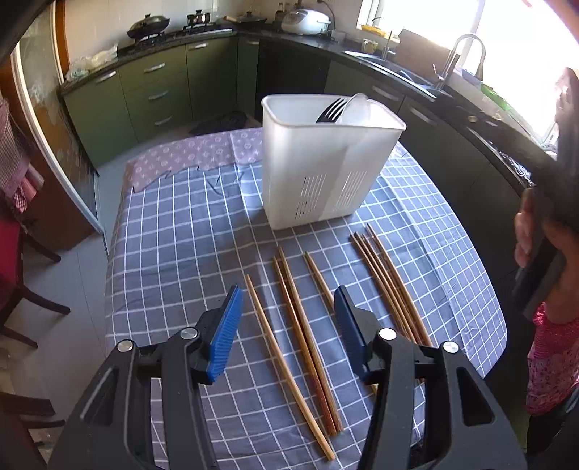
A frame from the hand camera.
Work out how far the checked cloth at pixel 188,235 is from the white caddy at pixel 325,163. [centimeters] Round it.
19 cm
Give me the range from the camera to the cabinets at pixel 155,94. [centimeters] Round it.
109 cm
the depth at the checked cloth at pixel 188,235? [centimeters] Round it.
27 cm
